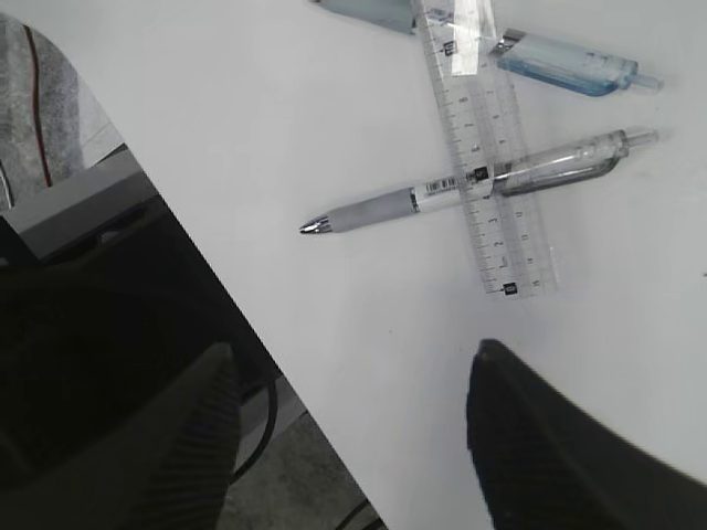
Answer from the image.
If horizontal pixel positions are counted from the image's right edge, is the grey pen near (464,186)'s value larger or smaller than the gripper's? smaller
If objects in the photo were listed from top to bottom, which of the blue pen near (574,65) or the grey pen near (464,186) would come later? the grey pen
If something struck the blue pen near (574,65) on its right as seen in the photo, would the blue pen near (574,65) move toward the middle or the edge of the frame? the middle
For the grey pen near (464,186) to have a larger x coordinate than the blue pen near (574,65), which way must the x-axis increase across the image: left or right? left
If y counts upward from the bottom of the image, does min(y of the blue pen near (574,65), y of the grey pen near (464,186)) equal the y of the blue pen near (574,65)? no
